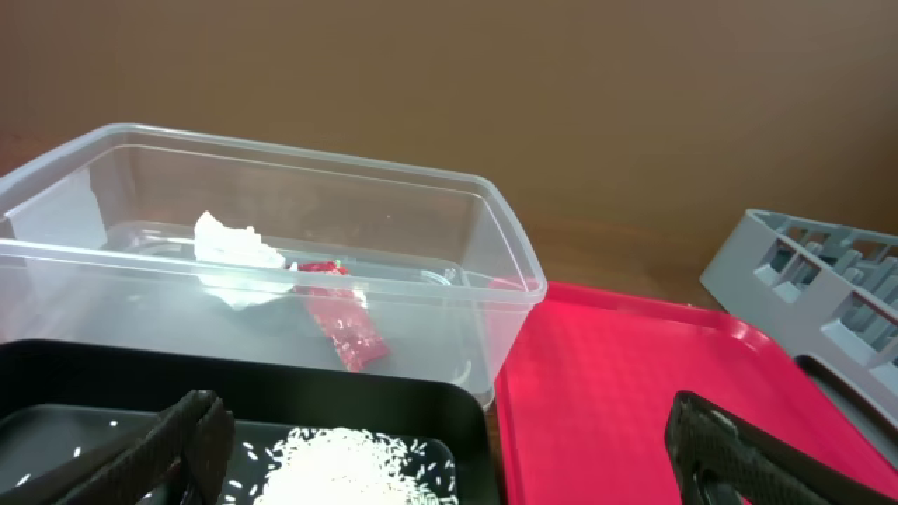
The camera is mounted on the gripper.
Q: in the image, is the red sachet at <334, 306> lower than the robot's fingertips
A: no
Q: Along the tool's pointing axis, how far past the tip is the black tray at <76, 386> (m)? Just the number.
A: 0.118
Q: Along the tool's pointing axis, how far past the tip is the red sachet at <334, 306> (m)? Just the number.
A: 0.143
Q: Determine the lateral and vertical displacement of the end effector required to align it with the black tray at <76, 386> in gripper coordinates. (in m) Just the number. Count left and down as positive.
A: 0.205, 0.102
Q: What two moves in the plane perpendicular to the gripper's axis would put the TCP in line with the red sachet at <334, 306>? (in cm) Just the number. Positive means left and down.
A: 6.4, 6.5
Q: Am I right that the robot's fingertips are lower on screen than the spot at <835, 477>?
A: no
